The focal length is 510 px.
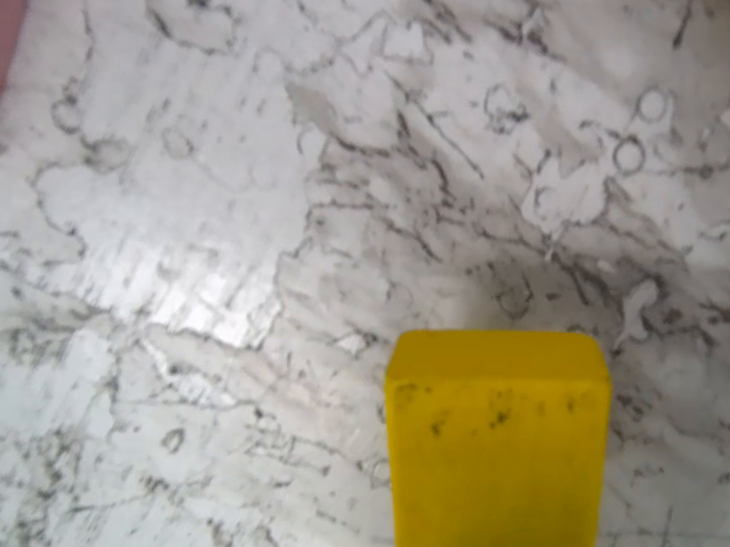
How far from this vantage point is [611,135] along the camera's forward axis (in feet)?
0.263

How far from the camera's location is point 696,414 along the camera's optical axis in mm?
84

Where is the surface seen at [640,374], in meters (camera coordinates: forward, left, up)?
(0.085, -0.051, -0.017)

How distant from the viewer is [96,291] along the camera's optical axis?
0.107m

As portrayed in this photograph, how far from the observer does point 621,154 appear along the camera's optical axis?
8.0 cm

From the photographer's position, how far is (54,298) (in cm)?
10.9

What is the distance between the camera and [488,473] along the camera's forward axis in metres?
0.067

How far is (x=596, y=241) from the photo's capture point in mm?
83

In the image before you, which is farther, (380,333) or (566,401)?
(380,333)

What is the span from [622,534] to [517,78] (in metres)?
0.084

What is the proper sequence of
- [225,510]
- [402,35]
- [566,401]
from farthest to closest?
[225,510], [402,35], [566,401]

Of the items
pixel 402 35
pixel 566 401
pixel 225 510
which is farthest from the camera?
pixel 225 510

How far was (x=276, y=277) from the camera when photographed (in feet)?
0.324

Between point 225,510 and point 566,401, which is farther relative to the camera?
point 225,510

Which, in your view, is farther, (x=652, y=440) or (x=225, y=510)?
(x=225, y=510)

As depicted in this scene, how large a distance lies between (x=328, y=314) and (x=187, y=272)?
2.6 cm

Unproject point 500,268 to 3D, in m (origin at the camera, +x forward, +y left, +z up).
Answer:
(0.089, -0.024, 0.001)

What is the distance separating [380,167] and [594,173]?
37 mm

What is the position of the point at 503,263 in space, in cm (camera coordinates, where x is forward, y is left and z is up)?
(8.8, -2.5, 0.2)

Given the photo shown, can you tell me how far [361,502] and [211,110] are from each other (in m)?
0.072

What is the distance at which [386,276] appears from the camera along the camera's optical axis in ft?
0.309

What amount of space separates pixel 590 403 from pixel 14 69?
0.104m

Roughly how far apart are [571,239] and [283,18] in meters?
0.057
